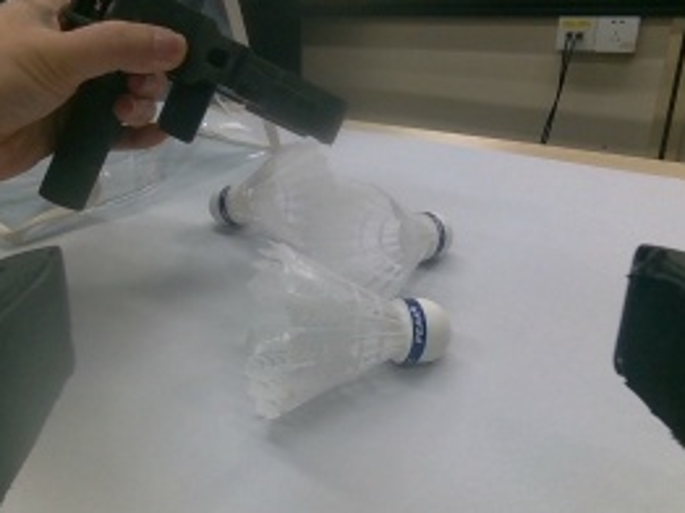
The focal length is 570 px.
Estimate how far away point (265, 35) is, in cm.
137.4
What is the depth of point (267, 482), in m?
0.18
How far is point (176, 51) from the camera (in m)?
0.24
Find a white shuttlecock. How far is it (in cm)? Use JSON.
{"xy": [333, 215], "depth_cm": 29.8}
